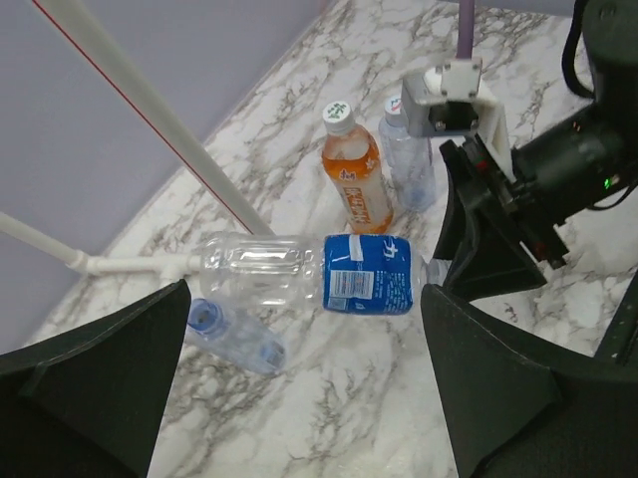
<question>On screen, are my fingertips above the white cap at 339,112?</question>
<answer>No.</answer>
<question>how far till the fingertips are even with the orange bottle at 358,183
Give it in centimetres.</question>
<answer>I'd say 25 cm.</answer>
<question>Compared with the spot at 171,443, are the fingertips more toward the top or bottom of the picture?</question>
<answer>The fingertips are nearer the top of the picture than the spot at 171,443.</answer>
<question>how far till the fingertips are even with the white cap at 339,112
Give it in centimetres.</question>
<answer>I'd say 26 cm.</answer>
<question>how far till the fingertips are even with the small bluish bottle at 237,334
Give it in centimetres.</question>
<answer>I'd say 11 cm.</answer>
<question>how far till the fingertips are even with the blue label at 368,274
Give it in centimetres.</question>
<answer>I'd say 9 cm.</answer>
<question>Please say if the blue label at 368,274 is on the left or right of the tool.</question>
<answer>Right for the blue label at 368,274.</answer>
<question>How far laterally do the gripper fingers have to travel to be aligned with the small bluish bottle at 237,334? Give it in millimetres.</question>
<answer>From here, 81 mm to the left.</answer>
